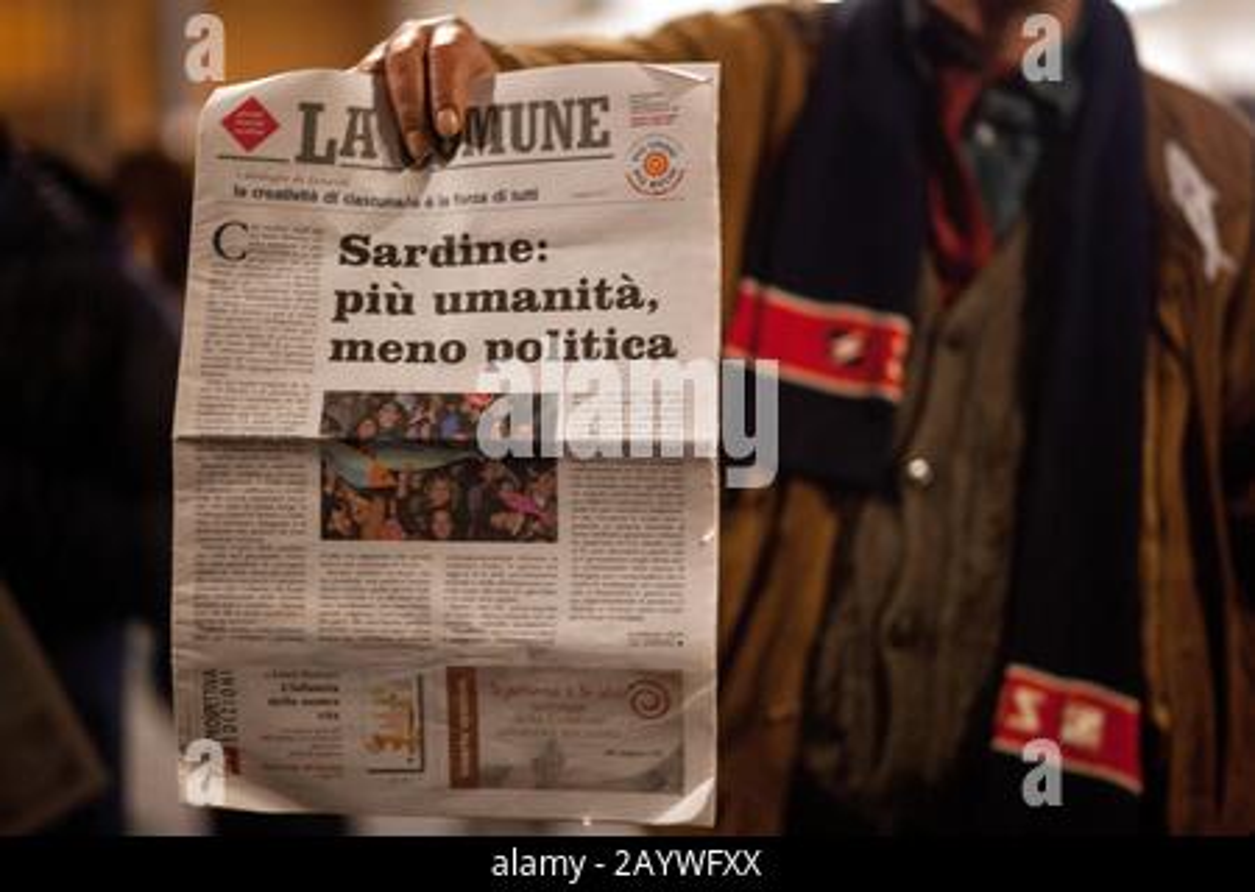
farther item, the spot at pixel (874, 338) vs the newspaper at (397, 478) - the spot at pixel (874, 338)
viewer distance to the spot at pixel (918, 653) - 1.25 m
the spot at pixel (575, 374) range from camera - 1.02 m
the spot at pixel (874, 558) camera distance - 1.25 m
